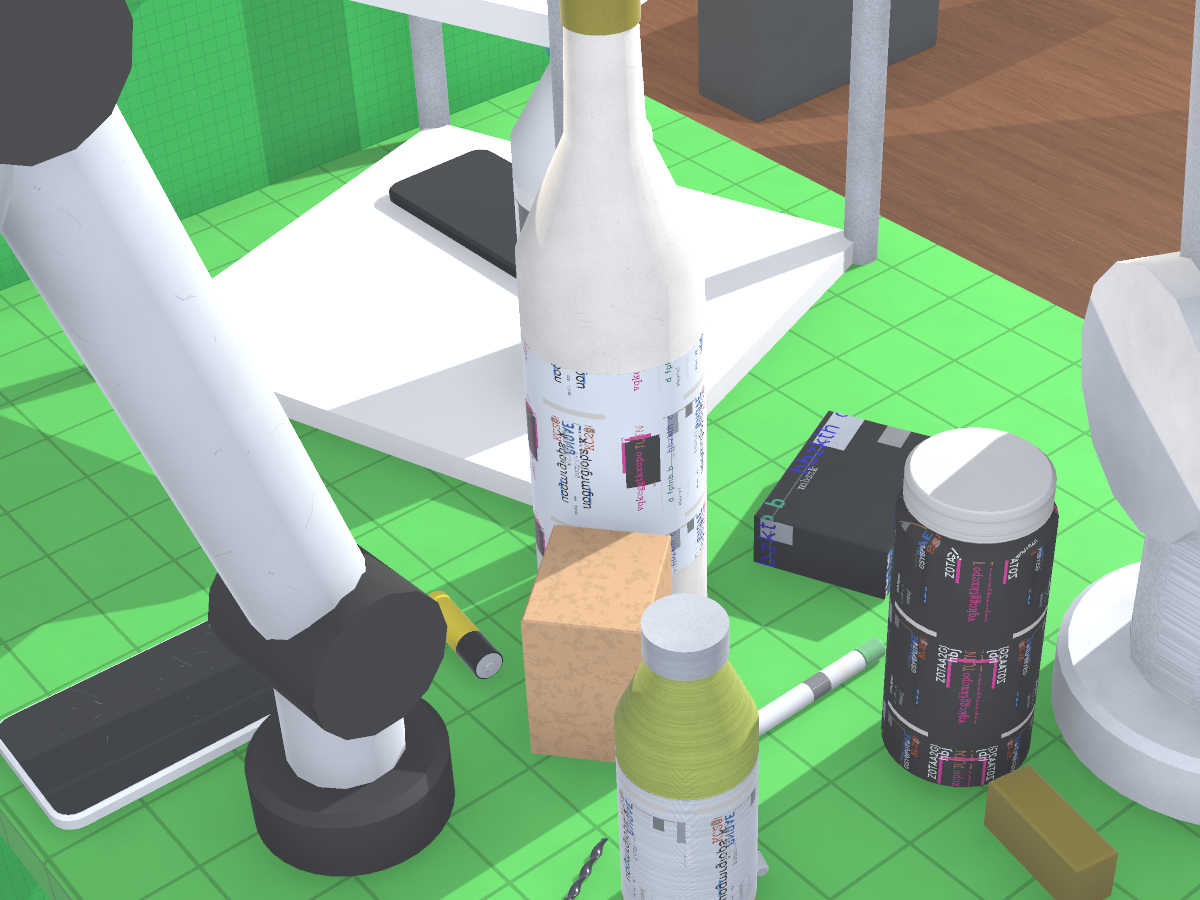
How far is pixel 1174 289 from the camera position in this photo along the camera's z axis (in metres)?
0.692

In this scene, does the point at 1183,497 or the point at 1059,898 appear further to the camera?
the point at 1059,898

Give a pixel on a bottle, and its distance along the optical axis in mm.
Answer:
(614,312), 774 mm

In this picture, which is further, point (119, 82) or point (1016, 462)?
point (1016, 462)

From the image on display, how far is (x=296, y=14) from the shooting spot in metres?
1.192

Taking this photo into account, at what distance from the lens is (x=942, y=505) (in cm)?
72.9

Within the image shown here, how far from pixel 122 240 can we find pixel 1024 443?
35.0cm

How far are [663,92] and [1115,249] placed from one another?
690mm

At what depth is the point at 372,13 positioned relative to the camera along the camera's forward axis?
1227 millimetres

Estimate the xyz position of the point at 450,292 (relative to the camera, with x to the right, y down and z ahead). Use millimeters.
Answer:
(-82, -87, 1101)

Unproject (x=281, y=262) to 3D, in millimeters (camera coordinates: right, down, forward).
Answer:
(-180, -106, 1134)

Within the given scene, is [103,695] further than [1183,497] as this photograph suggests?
Yes

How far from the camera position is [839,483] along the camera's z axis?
927mm

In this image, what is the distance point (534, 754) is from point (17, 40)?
40.8 cm

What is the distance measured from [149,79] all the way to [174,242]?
57.7cm

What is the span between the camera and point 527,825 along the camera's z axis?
0.802m

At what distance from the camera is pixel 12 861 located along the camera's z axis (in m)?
1.351

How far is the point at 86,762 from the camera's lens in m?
0.828
